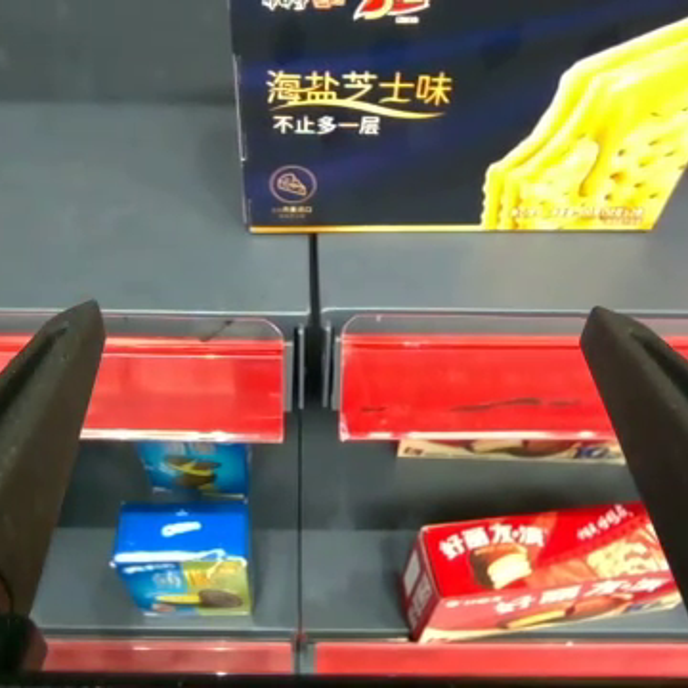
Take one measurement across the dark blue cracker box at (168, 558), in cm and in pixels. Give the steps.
True size ≈ 9.6 cm
Opposite edges: (113, 558), (249, 558)
Apparent size = 249 - 113 = 136 px
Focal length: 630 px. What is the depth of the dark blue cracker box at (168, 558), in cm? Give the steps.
Depth = focal length · true size / apparent size = 630 · 9.6 / 136 = 44.5 cm
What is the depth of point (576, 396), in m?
0.218
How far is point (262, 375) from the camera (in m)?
0.219
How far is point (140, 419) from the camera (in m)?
0.229
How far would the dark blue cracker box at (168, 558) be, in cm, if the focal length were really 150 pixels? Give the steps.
Depth = focal length · true size / apparent size = 150 · 9.6 / 136 = 10.6 cm
